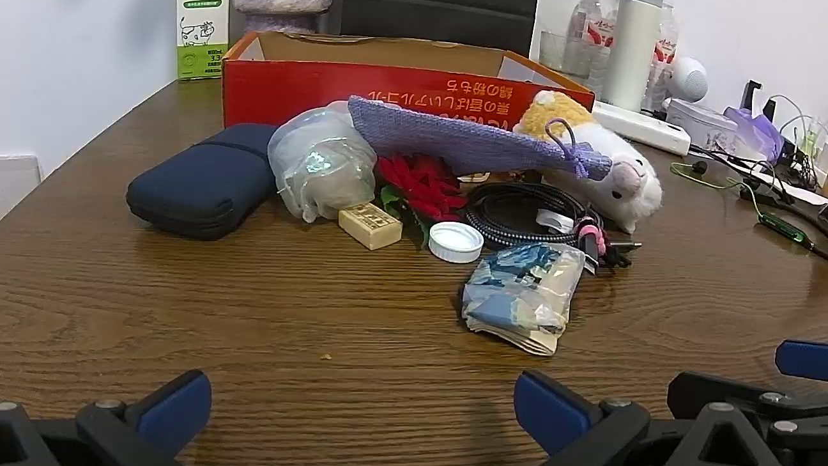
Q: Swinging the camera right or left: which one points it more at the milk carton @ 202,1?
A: Left
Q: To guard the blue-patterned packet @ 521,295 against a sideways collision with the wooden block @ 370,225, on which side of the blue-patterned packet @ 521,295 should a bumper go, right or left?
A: Left
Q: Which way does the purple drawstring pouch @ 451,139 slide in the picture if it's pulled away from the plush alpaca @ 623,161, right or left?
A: Left
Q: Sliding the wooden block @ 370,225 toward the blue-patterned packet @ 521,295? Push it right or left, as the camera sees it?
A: Right
